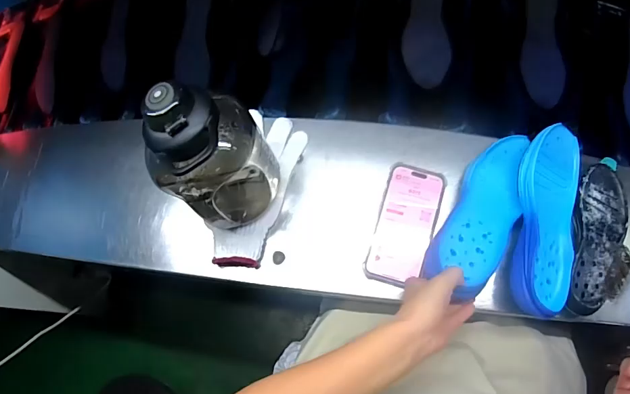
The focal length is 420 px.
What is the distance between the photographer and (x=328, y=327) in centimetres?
53.1

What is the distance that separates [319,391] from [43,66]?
86.8 cm

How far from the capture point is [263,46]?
0.653 metres

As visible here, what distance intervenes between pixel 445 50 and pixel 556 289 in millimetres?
398

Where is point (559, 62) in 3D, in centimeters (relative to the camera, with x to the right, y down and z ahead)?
(38.2, -23.5, 56.8)

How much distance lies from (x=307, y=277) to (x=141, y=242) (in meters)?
0.249

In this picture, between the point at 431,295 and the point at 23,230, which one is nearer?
the point at 431,295

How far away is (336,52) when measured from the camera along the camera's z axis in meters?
0.664

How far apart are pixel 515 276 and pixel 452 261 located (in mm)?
80

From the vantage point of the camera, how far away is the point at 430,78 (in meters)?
0.617

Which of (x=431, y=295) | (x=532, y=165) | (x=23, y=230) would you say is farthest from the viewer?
(x=23, y=230)

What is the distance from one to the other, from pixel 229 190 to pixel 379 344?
0.945 ft

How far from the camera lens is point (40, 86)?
749 mm

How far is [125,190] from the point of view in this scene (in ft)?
1.985

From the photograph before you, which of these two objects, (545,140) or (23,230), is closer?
(545,140)

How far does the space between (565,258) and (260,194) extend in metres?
0.392

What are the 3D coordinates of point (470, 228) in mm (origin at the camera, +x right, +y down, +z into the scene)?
(178, 33, 457)

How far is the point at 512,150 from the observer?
1.661ft

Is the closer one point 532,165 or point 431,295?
point 431,295

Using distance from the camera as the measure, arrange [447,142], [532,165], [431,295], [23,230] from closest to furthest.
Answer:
[431,295], [532,165], [447,142], [23,230]

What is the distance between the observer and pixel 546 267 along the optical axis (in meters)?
0.438

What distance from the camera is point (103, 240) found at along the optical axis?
0.581 meters

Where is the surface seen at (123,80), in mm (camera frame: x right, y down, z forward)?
(-360, -234, 715)
